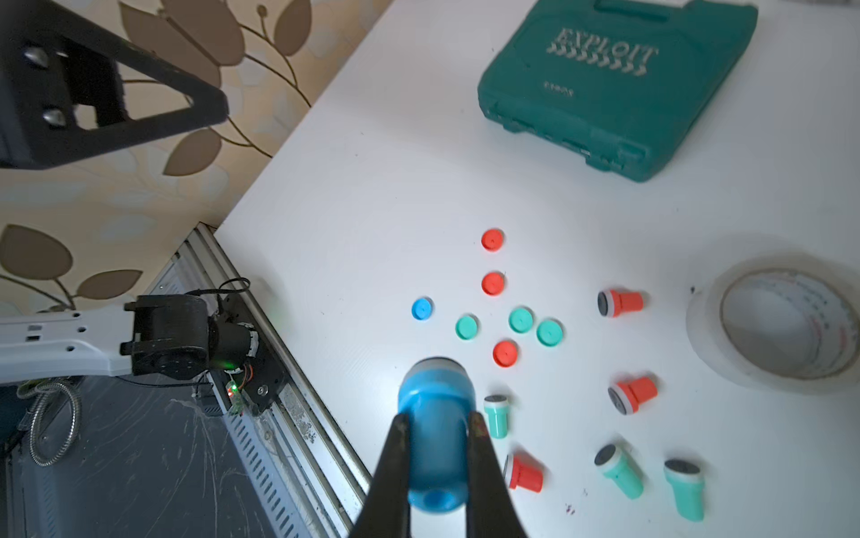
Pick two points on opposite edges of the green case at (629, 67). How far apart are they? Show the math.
Real span ≈ 23.5 cm
Opposite edges: (523, 21), (707, 101)
Span in the image = √((707 − 523)² + (101 − 21)²) = 201 px
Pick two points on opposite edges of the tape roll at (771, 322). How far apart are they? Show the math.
Real span ≈ 9.7 cm
Opposite edges: (773, 257), (773, 389)
Span in the image = 389 − 257 = 132 px
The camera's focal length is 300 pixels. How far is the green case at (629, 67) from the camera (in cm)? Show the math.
Depth = focal length × real span / span in the image = 300 × 23.5 / 201 = 35.1 cm
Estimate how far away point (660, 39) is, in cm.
32.5
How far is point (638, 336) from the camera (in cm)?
29.7
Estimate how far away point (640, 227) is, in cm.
32.5
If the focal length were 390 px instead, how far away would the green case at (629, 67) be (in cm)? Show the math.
Depth = focal length × real span / span in the image = 390 × 23.5 / 201 = 45.6 cm
